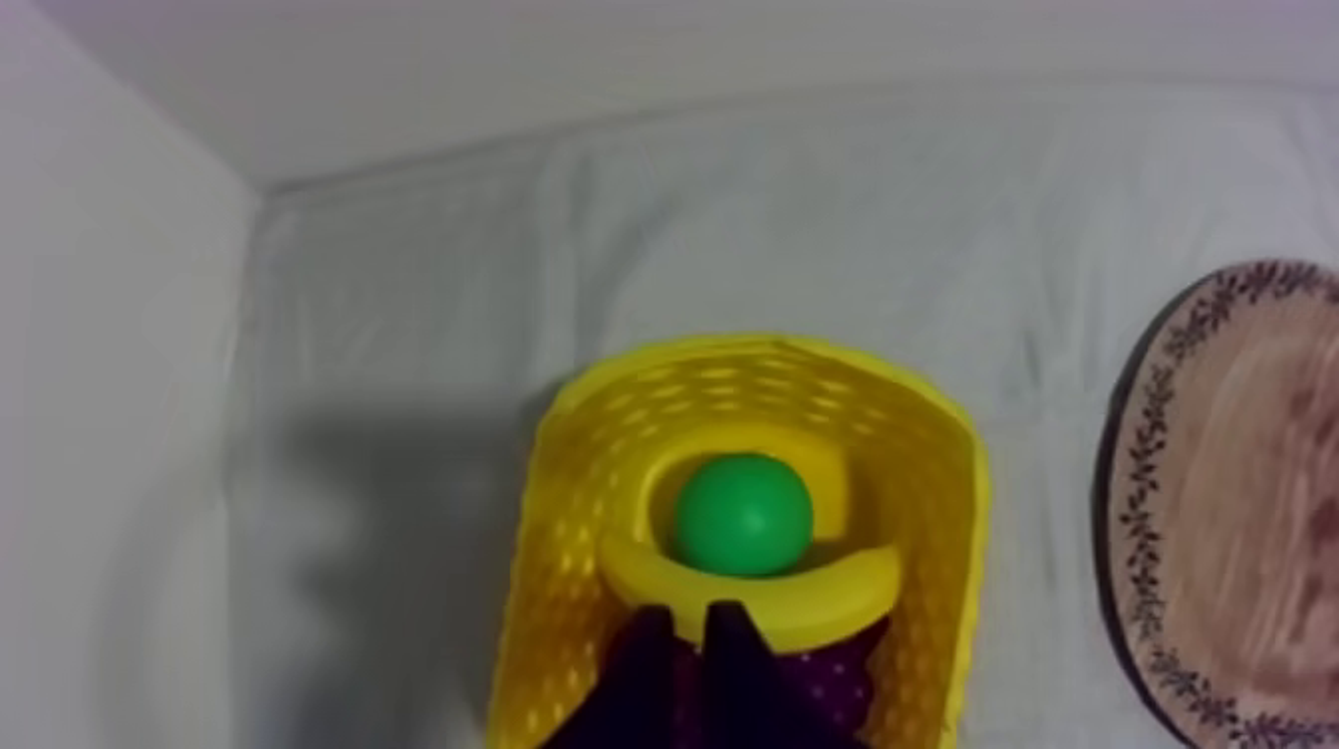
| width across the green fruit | 6.4 cm. |
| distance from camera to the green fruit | 34.8 cm. |
